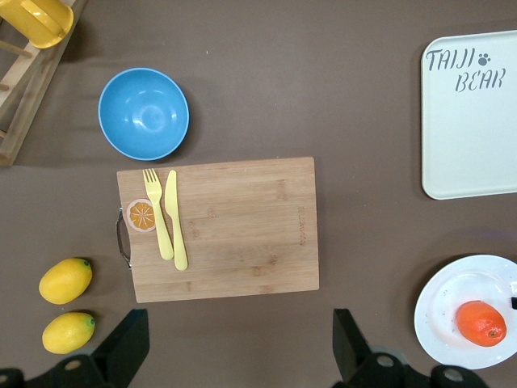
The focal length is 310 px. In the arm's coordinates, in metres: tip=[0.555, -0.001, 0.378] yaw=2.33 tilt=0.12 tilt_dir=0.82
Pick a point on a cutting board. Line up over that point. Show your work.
Cutting board: pixel (248, 212)
Going straight down, the gripper lands at: (253, 189)
Error right in the image ≈ -0.009 m
Error up in the image ≈ -0.037 m
Image right, in the arm's axes = (cos(yaw), sin(yaw)) = (cos(2.33), sin(2.33)) = (-0.688, 0.725)
Image up, in the arm's axes = (-sin(yaw), cos(yaw)) = (-0.725, -0.688)
Move = error right × image right + error up × image up = -0.009 × (-0.688, 0.725) + (-0.037) × (-0.725, -0.688) = (0.033, 0.019) m
New position = tip + move = (0.555, -0.001) + (0.033, 0.019) = (0.588, 0.018) m
Length of the move = √(0.033² + 0.019²) = 0.038 m
Already lined up (within 0.02 m)? 0.038 ≥ 0.02, so no
